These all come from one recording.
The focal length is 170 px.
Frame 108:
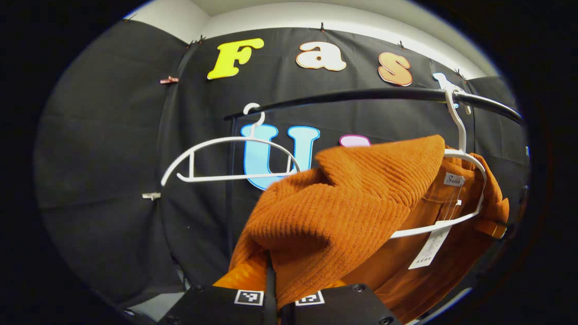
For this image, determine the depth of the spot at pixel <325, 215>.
3.3 in
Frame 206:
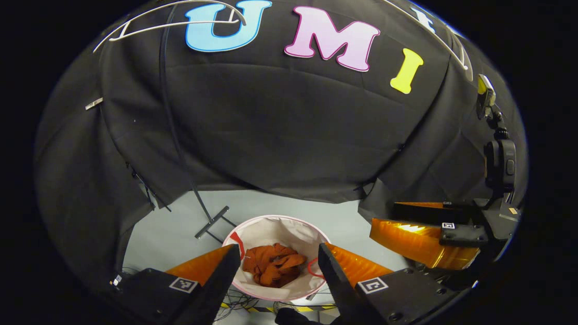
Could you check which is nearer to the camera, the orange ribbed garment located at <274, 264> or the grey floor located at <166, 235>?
The orange ribbed garment
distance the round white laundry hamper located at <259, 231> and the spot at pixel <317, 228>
10.1 in
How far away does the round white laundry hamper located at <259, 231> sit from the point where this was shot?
25.1 in
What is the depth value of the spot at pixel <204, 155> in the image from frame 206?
32.4 in
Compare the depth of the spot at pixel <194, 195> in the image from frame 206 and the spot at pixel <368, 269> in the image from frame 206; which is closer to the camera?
The spot at pixel <368, 269> in the image from frame 206
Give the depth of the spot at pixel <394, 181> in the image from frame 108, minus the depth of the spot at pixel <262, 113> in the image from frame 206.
-22.8 in
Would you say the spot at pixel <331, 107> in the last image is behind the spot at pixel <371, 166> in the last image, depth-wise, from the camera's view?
No
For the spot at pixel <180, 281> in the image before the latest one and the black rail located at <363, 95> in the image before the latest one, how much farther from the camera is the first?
20.6 in
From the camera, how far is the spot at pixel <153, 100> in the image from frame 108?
25.8 in
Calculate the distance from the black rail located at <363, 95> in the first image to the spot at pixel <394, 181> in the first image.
6.0 in
